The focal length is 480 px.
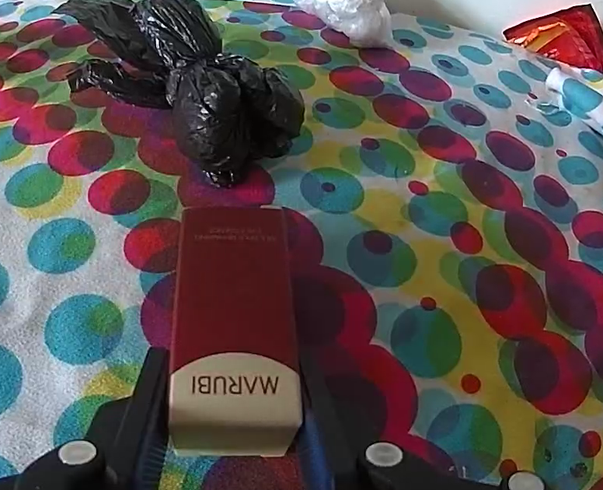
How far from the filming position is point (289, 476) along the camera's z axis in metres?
0.114

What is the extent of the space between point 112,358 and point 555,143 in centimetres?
23.8

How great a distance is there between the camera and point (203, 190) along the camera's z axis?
17.3cm

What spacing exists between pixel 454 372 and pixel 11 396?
0.132m

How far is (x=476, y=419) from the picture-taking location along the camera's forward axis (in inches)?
5.13

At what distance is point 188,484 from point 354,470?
0.174 feet

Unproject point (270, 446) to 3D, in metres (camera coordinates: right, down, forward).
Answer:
(-0.006, 0.045, 0.101)

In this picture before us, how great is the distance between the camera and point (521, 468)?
0.121m

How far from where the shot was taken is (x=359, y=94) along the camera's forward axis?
0.750ft

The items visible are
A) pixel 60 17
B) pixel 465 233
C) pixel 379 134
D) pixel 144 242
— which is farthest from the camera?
pixel 60 17

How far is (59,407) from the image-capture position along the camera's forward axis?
4.50 inches

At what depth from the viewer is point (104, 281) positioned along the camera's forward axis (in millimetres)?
142

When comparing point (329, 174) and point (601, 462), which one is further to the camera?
point (329, 174)

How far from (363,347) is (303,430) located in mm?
47

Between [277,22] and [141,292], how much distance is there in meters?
0.199

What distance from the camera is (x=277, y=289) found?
0.116m

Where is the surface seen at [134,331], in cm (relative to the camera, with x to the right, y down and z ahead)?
(-4.9, 2.6, 13.3)

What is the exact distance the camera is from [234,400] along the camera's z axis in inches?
3.81

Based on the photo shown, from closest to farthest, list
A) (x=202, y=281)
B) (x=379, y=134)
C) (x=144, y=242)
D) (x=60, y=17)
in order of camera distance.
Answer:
(x=202, y=281)
(x=144, y=242)
(x=379, y=134)
(x=60, y=17)

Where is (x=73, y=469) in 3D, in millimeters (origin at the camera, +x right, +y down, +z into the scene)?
(-38, 39, 69)

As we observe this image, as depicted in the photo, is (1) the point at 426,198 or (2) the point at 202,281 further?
(1) the point at 426,198

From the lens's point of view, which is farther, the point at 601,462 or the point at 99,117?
the point at 99,117

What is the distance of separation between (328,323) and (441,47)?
0.219 metres
